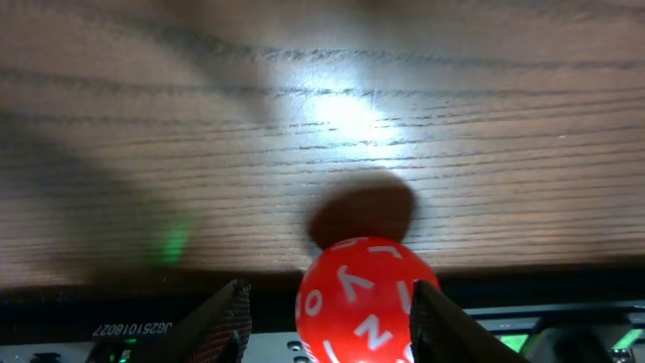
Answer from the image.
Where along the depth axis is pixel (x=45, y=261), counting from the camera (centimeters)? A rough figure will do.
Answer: About 18 cm.
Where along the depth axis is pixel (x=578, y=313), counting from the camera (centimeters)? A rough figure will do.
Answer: 17 cm, roughly.
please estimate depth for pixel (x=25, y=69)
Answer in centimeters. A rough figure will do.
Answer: About 11 cm.
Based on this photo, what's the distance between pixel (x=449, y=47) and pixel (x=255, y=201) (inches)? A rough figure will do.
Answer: They're about 4 in apart.
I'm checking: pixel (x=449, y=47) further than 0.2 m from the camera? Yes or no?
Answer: No.
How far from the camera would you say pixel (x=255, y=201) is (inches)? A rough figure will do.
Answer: The camera is 6 in from pixel (x=255, y=201).
